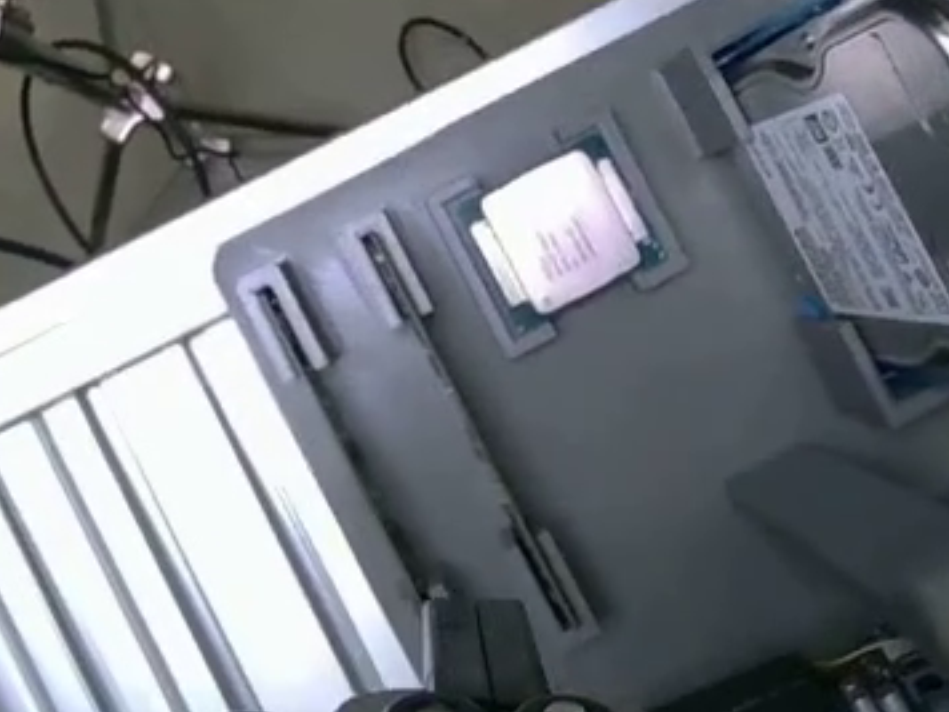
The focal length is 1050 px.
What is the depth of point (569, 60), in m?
0.35
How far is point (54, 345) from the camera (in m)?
0.35
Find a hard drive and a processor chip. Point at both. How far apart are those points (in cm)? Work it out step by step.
Hard drive: at (899, 161), depth ≈ 23.5 cm
Processor chip: at (561, 236), depth ≈ 32.9 cm
Gap across the image ≈ 6.4 cm
Depth gap = 32.9 - 23.5 = 9.4 cm
Distance = √(gap across the image² + depth gap²) = √(6.4² + 9.4²) = 11.4 cm
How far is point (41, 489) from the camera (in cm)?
35.2
